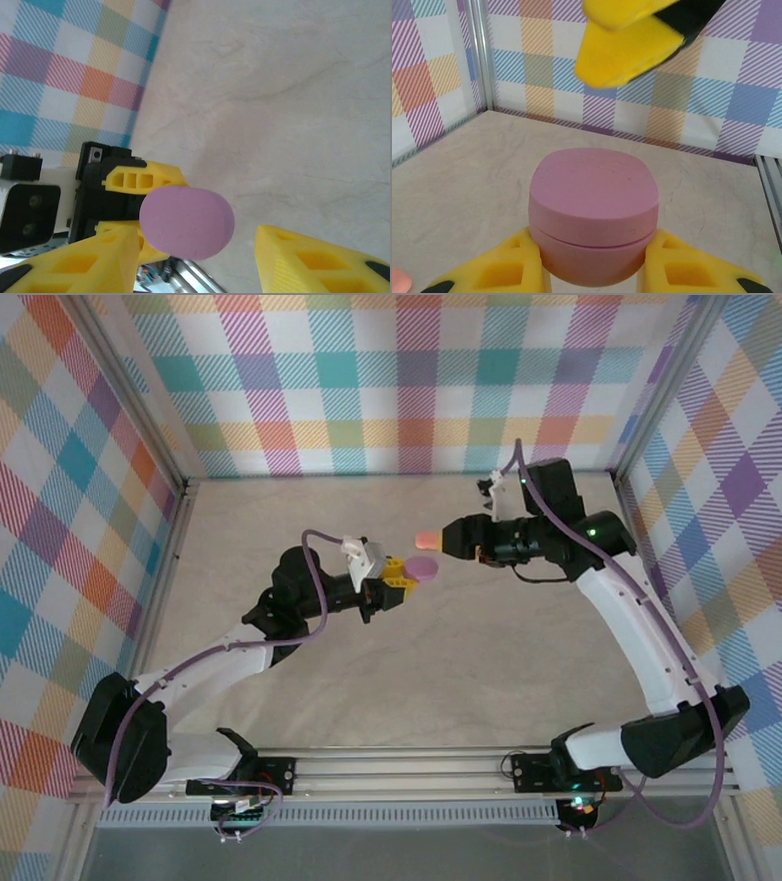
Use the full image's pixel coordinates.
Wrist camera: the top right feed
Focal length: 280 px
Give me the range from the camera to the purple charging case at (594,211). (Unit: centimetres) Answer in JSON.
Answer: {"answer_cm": 6.9}
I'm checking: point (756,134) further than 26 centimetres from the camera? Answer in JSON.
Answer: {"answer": true}
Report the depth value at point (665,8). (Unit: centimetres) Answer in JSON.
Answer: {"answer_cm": 15.4}
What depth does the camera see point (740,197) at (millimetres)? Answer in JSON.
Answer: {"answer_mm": 528}
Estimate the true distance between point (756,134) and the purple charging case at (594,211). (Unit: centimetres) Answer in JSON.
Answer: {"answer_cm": 69.3}
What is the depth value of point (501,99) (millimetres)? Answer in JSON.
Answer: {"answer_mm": 842}
